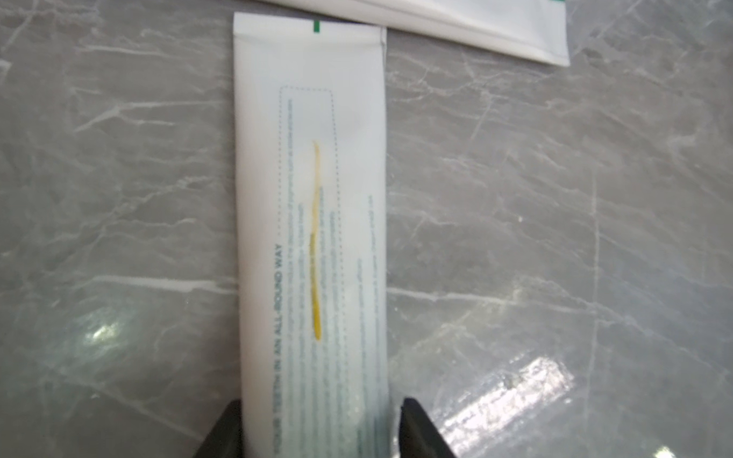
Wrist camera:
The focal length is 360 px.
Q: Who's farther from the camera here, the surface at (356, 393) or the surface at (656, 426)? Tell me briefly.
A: The surface at (656, 426).
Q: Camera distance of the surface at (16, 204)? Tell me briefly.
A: I'd say 89 mm.
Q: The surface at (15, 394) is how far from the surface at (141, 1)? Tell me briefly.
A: roughly 110 mm
